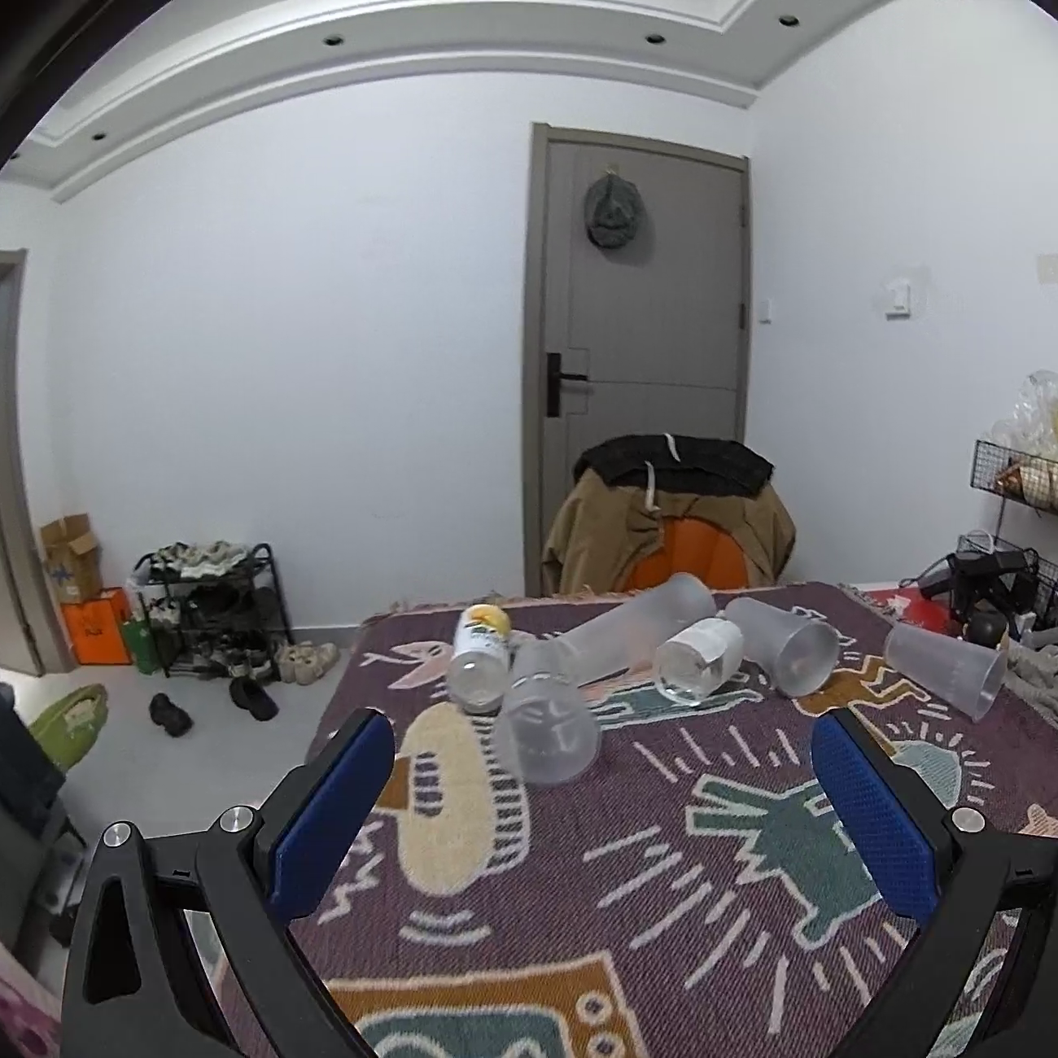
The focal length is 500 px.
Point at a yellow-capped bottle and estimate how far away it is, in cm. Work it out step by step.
Location: (478, 656)
Edge pixels: (451, 657), (509, 660)
Size in pixels = √((509 − 451)² + (660 − 657)²) = 58 px
True size ≈ 5.8 cm
Distance from the camera = focal length × true size / size in pixels = 500 × 5.8 / 58 = 50.0 cm
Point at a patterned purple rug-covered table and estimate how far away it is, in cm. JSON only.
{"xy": [677, 880], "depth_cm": 29.8}
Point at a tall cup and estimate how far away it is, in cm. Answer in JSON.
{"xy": [636, 627], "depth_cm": 54.5}
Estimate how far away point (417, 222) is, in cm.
138.8
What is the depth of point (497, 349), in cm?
163.4
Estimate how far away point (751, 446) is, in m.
1.904
